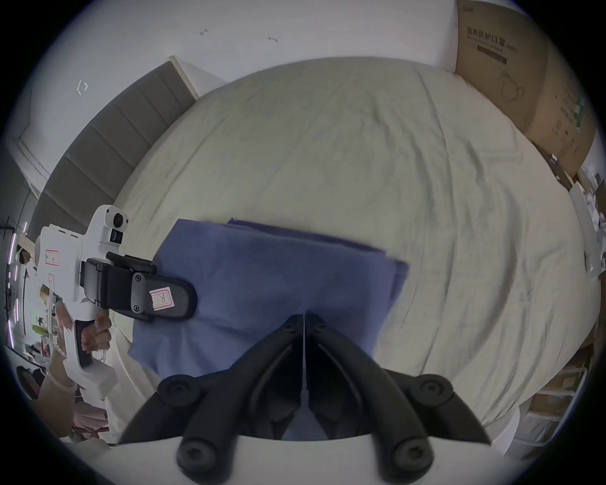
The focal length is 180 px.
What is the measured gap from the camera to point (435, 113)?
22.8 centimetres

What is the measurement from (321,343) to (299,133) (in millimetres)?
294

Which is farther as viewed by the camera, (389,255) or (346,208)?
(346,208)

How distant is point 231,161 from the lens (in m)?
0.271

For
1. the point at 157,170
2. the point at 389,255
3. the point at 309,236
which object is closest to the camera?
the point at 389,255

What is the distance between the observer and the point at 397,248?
0.514ft

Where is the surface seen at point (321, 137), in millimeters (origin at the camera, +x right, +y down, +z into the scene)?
(28, -162, 244)

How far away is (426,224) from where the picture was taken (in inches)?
6.20

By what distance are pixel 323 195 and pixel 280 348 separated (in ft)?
0.546

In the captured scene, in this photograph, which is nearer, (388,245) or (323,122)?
(388,245)

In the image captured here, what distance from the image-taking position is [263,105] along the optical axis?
352mm

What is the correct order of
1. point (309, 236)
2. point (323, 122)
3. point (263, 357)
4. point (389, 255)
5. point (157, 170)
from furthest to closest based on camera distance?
point (157, 170)
point (323, 122)
point (309, 236)
point (389, 255)
point (263, 357)

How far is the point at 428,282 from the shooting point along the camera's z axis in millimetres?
137

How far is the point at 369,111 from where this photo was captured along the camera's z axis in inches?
10.00

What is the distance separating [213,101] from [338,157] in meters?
0.710

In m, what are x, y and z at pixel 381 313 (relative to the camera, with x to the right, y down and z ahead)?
(0.067, 0.060, 0.135)

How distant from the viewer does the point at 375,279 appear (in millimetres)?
140

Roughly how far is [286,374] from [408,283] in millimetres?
130

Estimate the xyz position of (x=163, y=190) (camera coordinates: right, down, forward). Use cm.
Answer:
(-30.8, -11.5, 30.6)

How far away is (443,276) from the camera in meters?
0.134

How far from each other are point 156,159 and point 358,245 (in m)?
0.664

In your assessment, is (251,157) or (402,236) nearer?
(402,236)

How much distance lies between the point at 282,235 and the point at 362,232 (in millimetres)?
84
